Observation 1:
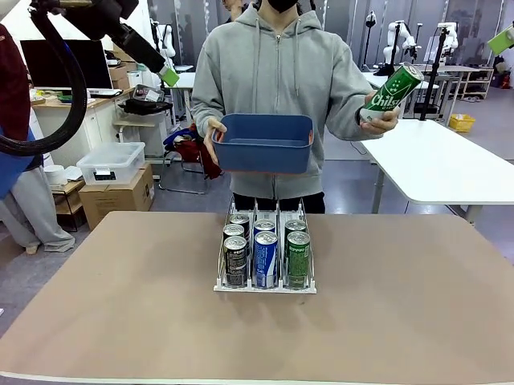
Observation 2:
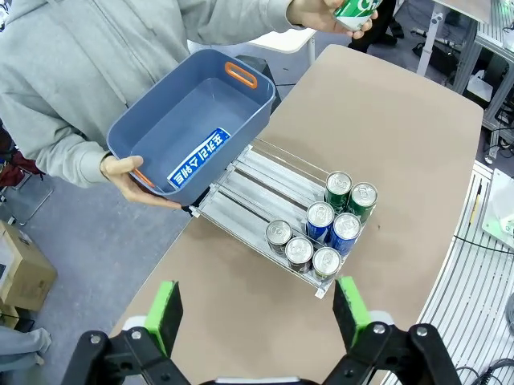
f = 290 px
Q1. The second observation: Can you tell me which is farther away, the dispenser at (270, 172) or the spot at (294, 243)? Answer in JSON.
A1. {"estimate": "dispenser at (270, 172)"}

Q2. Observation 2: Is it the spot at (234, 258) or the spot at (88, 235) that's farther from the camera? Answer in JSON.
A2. {"estimate": "spot at (88, 235)"}

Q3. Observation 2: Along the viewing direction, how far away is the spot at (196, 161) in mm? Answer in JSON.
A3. {"estimate_mm": 519}

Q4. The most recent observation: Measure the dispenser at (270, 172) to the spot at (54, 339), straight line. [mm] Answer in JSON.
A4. {"estimate_mm": 1951}

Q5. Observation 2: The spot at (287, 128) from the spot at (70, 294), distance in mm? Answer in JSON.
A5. {"estimate_mm": 1819}

